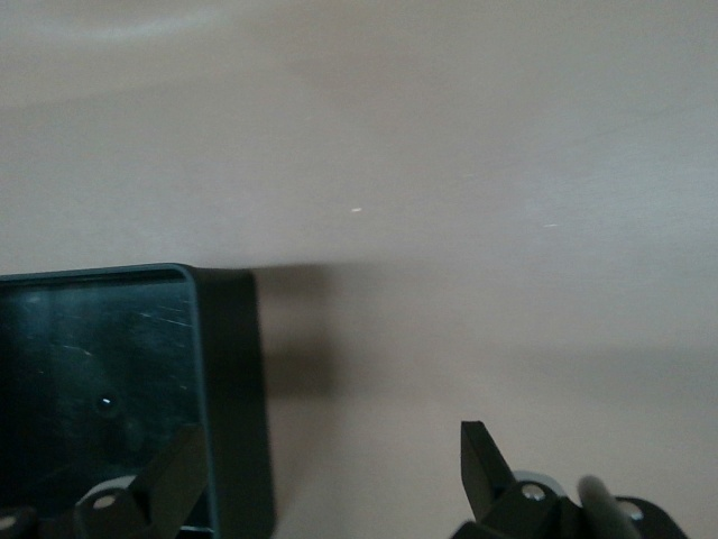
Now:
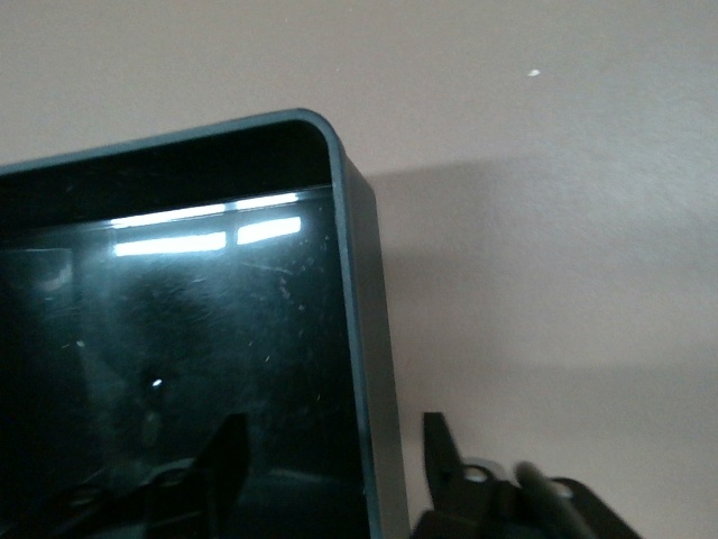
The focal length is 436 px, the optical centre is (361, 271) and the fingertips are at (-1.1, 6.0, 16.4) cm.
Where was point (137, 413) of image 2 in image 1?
[91, 423]
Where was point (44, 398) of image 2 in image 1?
[24, 406]
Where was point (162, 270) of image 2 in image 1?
[113, 321]
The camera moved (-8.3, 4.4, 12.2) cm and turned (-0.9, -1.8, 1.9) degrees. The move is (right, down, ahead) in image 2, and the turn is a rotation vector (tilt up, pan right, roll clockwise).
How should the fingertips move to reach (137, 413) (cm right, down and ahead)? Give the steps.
Match in image 1: (91, 423)
Lens distortion: small, but the shift is too small to rely on once the turn is undone
Depth: about 26.6 cm
Right of the camera: about -13.9 cm
Down from the camera: about 8.8 cm
Offset = (right, down, depth) - fingertips = (-13.9, 8.8, 26.6) - (-1.1, 6.0, 16.4) = (-12.8, 2.8, 10.2) cm
Between the fingers? no
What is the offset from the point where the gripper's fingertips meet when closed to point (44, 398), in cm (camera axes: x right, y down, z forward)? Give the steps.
Match in image 1: (24, 406)
Lens distortion: small
Without the rotation = (24, 406) rotated by (0.9, 1.8, -1.9) degrees = (51, 406)
Disparity in y = 406 - 398 = 8 px, too small to triangulate
Depth: about 28.0 cm
Right of the camera: about -20.7 cm
Down from the camera: about 8.3 cm
Offset = (right, down, depth) - fingertips = (-20.7, 8.3, 28.0) - (-1.1, 6.0, 16.4) = (-19.6, 2.3, 11.6) cm
Between the fingers? no
